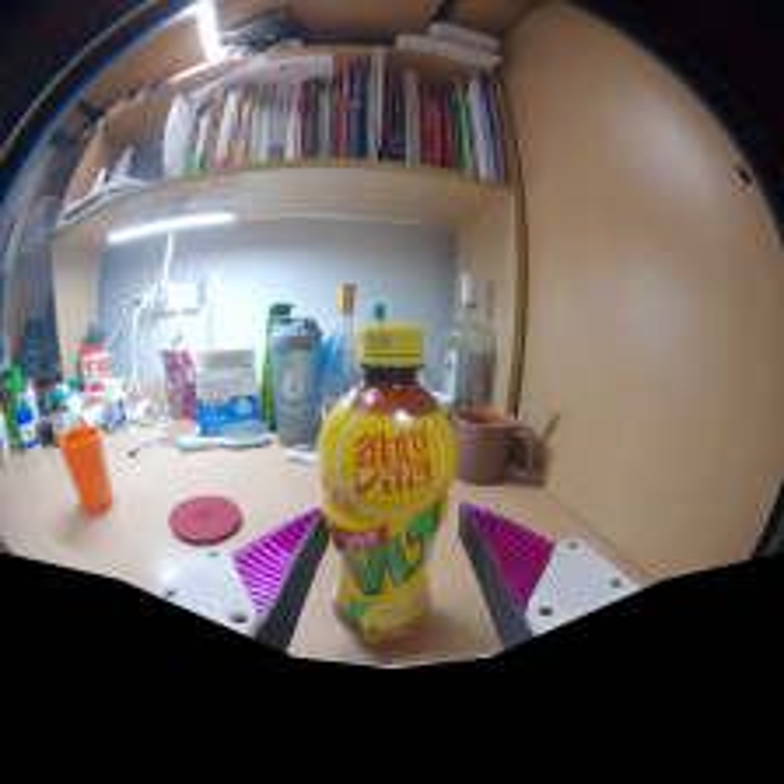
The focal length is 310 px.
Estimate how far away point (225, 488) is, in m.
0.346
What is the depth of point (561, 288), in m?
0.371
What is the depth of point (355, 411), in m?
0.117
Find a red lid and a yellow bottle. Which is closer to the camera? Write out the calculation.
Red lid: pixel (208, 519), depth ≈ 26.5 cm
Yellow bottle: pixel (386, 491), depth ≈ 11.1 cm
Compare the depths: 11.1 < 26.5
Answer: yellow bottle
